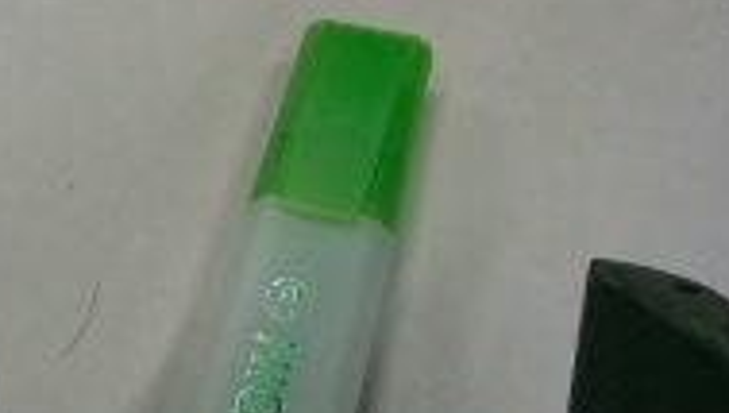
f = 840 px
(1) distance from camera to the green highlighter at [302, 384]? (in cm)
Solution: Around 11.5 cm
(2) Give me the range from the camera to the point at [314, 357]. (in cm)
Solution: Around 11.8 cm
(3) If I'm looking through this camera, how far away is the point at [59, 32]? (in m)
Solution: Around 0.162 m
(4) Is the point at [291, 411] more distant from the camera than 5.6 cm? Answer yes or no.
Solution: Yes
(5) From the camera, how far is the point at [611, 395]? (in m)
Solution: Around 0.094 m
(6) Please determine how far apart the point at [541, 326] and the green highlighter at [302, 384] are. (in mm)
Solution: Around 43 mm
